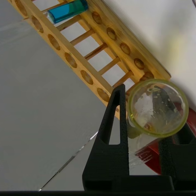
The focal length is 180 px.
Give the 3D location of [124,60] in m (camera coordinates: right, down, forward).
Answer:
(0.041, -0.058, 0.268)

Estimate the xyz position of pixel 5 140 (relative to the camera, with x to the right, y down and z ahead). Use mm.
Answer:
(-181, 84, 379)

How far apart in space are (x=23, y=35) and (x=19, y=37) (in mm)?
10

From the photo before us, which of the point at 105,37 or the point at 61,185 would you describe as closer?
the point at 105,37

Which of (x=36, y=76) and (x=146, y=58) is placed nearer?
(x=146, y=58)

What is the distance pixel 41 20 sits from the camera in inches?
8.38

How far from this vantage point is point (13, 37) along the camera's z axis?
0.434 metres

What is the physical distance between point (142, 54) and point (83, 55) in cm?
19.1

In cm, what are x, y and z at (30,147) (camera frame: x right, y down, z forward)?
(-13.5, 10.2, 38.4)

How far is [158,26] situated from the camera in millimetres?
198

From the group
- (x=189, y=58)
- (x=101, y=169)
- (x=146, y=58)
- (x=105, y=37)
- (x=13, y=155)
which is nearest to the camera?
(x=101, y=169)

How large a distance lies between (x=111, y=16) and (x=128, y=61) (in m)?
0.068

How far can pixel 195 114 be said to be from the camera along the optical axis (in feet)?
0.791

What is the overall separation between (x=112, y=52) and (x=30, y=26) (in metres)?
0.271

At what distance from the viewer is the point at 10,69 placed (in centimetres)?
41.6

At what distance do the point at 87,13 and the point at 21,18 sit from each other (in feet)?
0.857

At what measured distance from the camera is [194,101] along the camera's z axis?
0.233 meters

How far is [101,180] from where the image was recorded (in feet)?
0.222

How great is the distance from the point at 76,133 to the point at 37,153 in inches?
3.39

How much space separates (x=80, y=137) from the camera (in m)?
0.408

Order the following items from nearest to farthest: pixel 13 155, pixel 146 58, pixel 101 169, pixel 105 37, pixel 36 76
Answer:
pixel 101 169
pixel 146 58
pixel 105 37
pixel 13 155
pixel 36 76

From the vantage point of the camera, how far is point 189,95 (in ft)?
0.758

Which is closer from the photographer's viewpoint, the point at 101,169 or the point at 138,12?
the point at 101,169
